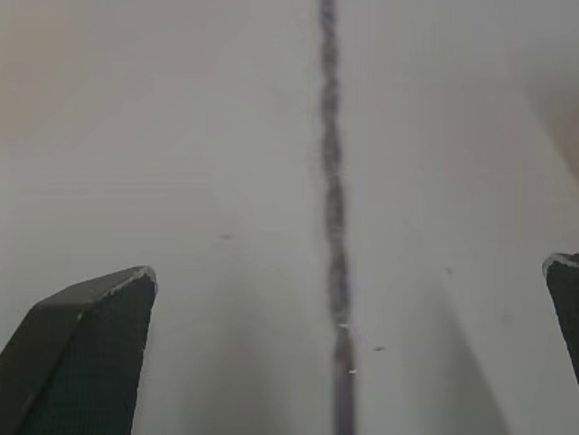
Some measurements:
How far is the surface at [314, 30] located from the spoon near [335, 192]? 6.6 cm
Which is nearer to the camera, would you say: the surface at [262, 428] or the spoon near [335, 192]? The surface at [262, 428]
How far off is the surface at [109, 342] from the surface at [262, 428]? 4.8 cm
i need the depth for the surface at [392, 363] 12.7 cm
What's the depth of the surface at [109, 342] in this frame? 8.0 cm
Along the viewing direction, how far away is the surface at [302, 27]? 19.1 cm
